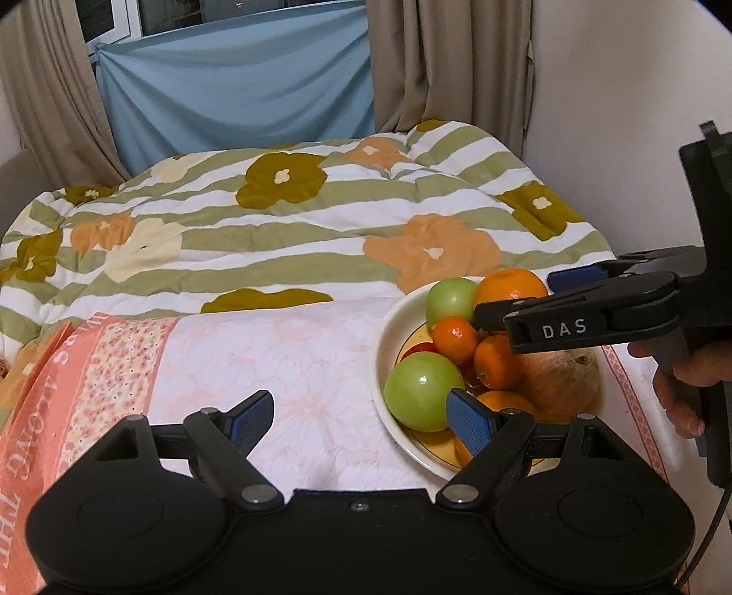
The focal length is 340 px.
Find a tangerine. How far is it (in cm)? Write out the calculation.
Pixel: (455, 339)
Edges: (435, 324), (474, 351)
Span in pixels = √((474 − 435)² + (351 − 324)²) = 47 px
Real span ≈ 3.5 cm
Distance from the camera = focal length × real span / span in pixels = 340 × 3.5 / 47 = 25.3 cm
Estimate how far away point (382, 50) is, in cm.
89.6
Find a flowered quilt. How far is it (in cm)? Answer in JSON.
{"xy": [275, 220], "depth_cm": 75.7}
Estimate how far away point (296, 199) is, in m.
0.79
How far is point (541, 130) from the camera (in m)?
1.03
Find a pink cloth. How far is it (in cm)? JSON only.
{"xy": [284, 366], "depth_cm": 29.4}
